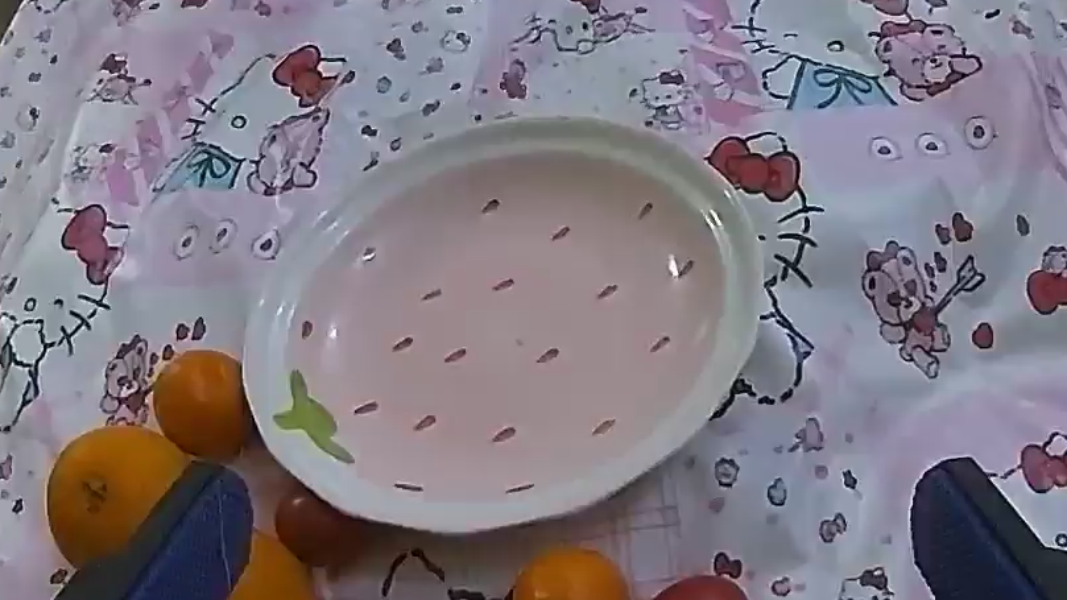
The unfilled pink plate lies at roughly thirteen inches from the camera.
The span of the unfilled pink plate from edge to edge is eight inches.
